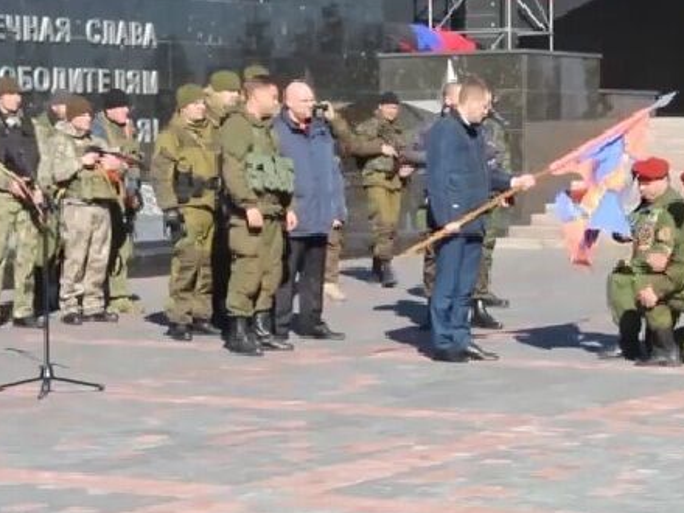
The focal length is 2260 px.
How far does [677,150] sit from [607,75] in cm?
957

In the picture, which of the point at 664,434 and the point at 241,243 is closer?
the point at 664,434

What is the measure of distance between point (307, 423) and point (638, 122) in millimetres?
4270

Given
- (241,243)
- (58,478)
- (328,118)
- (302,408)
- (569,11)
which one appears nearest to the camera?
(58,478)

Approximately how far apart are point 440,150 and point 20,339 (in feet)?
10.8

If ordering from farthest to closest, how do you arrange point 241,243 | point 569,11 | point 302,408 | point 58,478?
point 569,11
point 241,243
point 302,408
point 58,478

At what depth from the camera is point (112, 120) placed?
1600 cm

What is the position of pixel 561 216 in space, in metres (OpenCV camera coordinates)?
(1.36, -0.25, 14.03)

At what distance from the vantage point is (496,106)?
24031mm

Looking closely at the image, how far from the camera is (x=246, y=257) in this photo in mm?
13531

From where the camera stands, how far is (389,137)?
60.8ft

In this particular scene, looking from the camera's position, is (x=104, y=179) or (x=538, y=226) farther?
(x=538, y=226)

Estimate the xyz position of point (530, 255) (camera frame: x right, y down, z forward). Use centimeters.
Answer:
(188, -1, 2252)

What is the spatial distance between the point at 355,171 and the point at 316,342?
7520 mm

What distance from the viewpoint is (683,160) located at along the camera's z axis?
26322 millimetres

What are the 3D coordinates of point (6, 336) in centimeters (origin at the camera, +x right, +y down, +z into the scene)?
(-222, 53, 1493)

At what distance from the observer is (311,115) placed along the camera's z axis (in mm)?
14295

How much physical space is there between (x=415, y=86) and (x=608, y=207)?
10.8m

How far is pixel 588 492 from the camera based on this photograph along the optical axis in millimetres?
8847

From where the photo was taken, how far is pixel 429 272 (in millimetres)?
15943

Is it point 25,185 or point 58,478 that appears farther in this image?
point 25,185

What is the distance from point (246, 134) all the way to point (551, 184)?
11577 millimetres

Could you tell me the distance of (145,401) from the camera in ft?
38.2
